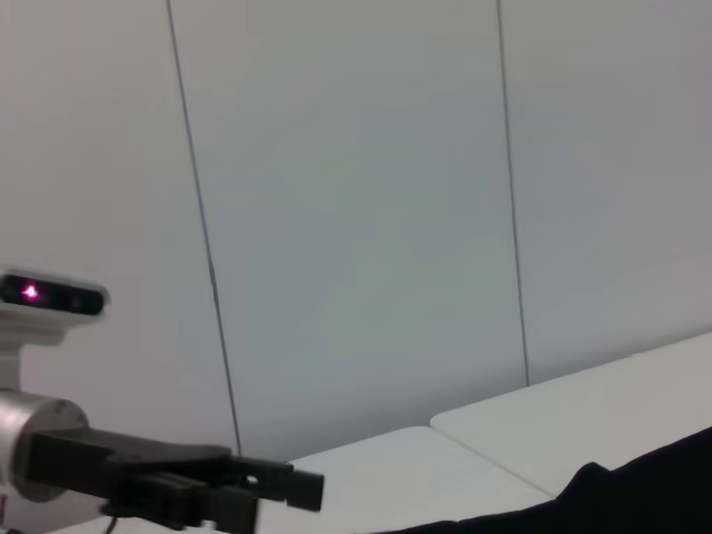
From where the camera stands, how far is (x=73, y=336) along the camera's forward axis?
70.9 centimetres

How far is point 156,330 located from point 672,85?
756mm

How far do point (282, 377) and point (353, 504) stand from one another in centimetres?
21.1

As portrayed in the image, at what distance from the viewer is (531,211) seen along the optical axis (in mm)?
889

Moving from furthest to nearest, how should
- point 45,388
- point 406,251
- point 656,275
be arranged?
point 656,275, point 406,251, point 45,388

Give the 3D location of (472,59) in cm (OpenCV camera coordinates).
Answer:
(13.3, -25.6, 82.6)

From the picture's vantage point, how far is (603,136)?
91.2 centimetres

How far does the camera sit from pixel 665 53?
0.930 metres

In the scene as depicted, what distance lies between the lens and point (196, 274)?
2.445ft

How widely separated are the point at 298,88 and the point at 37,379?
416mm

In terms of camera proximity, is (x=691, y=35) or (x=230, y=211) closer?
(x=230, y=211)

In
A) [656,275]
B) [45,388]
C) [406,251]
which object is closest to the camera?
[45,388]

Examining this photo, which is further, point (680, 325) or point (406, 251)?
point (680, 325)

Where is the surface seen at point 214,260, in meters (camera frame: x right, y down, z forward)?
(-0.165, -0.009, 0.751)

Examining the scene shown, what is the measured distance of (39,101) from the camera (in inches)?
26.25

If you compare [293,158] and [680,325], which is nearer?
[293,158]

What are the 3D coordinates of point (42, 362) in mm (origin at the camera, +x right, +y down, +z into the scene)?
(-331, 96, 703)

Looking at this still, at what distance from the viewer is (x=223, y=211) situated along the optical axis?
2.448 ft

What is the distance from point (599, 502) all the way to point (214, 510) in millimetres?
361

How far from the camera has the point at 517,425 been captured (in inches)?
30.08

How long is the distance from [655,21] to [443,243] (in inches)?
16.71

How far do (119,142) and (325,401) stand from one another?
14.79 inches

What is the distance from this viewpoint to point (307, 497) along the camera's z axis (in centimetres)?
37.4
